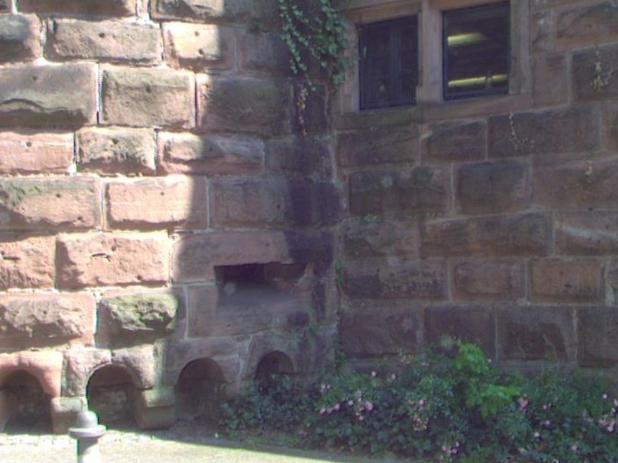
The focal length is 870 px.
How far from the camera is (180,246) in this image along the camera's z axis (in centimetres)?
714

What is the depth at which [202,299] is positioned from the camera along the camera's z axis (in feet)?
23.6

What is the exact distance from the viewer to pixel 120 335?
6.90 metres

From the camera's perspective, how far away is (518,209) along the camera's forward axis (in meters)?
7.27

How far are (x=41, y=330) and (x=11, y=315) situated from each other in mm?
240

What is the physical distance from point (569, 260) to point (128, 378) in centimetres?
380

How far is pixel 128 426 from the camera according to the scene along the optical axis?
23.9 feet

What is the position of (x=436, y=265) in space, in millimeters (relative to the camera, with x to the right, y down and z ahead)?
(1119, 294, 7628)

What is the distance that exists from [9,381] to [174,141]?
236 cm

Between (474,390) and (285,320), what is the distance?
194 cm

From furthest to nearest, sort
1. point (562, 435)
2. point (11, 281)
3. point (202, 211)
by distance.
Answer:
point (202, 211)
point (11, 281)
point (562, 435)

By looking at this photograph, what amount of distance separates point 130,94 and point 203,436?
2738 millimetres

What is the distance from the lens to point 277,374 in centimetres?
790

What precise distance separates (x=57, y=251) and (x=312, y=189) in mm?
2313

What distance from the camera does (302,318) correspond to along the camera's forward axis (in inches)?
306

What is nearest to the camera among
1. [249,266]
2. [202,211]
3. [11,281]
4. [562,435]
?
[562,435]

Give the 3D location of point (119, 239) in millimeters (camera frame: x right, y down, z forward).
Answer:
(-1512, 72, 6959)

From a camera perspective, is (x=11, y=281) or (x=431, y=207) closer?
(x=11, y=281)

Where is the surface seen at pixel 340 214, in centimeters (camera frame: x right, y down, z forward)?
(30, -14, 811)

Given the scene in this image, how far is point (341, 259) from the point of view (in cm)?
812

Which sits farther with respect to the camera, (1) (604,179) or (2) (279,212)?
(2) (279,212)

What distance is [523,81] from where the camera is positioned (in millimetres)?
7278

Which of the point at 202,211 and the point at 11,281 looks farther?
the point at 202,211
